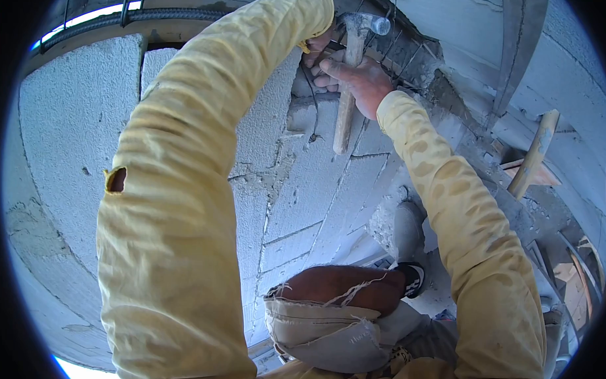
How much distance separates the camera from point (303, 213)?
490 millimetres

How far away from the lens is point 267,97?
24.3 centimetres

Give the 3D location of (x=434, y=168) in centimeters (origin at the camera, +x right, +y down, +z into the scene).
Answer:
(15.0, -2.3, 19.6)

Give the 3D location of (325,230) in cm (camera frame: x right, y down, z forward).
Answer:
(7.2, 13.3, 64.4)

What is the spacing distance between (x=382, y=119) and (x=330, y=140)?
139mm

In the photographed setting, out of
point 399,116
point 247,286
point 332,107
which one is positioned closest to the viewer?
point 399,116

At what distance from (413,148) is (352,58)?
0.500 feet

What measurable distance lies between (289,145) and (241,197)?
0.391ft

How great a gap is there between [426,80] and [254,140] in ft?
1.809

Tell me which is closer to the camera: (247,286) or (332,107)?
(332,107)

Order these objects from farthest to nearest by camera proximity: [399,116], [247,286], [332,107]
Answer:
1. [247,286]
2. [332,107]
3. [399,116]

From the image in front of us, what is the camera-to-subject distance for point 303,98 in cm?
31.5

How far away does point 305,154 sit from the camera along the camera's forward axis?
0.361 m

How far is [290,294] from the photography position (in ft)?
0.726

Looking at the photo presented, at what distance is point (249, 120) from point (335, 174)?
0.883 ft

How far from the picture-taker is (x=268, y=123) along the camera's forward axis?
0.892 ft

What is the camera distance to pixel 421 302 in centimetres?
50.9

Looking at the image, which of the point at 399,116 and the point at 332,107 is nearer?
the point at 399,116

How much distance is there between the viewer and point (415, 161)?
0.733 ft

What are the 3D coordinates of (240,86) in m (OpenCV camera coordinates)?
(-0.050, -0.081, 0.141)

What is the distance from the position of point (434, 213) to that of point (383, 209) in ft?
1.261

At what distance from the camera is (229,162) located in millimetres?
170
